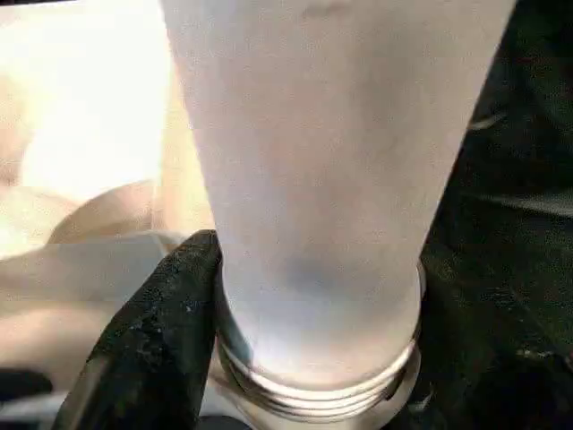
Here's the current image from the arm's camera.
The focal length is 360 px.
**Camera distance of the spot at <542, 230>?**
Looking through the camera, the spot at <542, 230> is about 19 centimetres away.

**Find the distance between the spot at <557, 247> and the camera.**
The spot at <557, 247> lies at roughly 19 centimetres from the camera.

